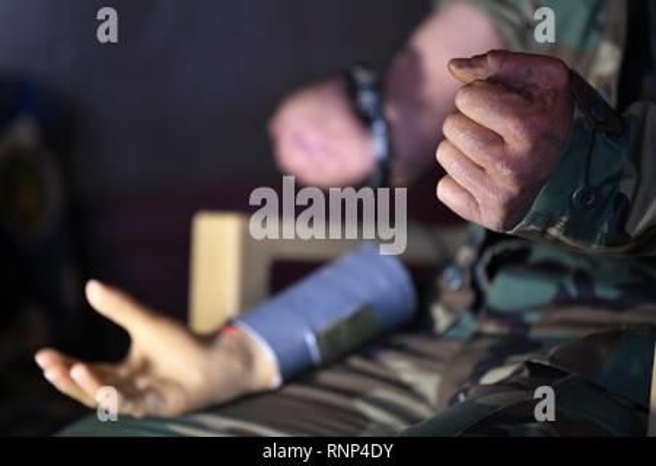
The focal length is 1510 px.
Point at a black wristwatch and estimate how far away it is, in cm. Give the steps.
Pixel: (372, 118)
Opposite edges: (359, 66), (387, 185)
Size in pixels = sqrt((387 - 359)^2 + (185 - 66)^2) = 122 px
Real size ≈ 8.0 cm
Depth = focal length * real size / size in pixels = 1510 * 8.0 / 122 = 99.0 cm
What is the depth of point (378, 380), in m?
0.90
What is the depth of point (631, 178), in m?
0.72
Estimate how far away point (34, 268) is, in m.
1.31
